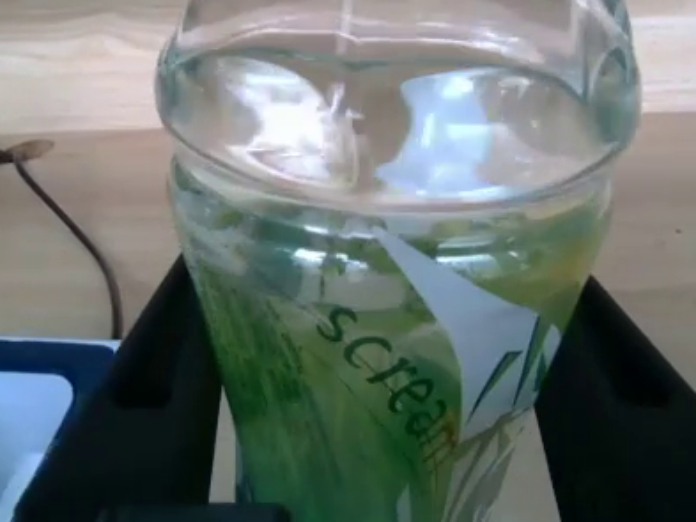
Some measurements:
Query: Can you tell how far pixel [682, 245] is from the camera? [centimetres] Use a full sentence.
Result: The depth of pixel [682, 245] is 33.1 cm.
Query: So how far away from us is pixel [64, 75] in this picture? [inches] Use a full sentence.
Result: In camera coordinates, pixel [64, 75] has a depth of 20.3 in.
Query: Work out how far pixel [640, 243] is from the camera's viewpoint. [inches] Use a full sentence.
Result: From the lens, pixel [640, 243] is about 13.2 in away.
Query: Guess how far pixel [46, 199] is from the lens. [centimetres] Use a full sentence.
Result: From the lens, pixel [46, 199] is about 42.4 cm away.
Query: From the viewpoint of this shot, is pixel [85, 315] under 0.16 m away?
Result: no
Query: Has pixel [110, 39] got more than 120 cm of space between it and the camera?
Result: no
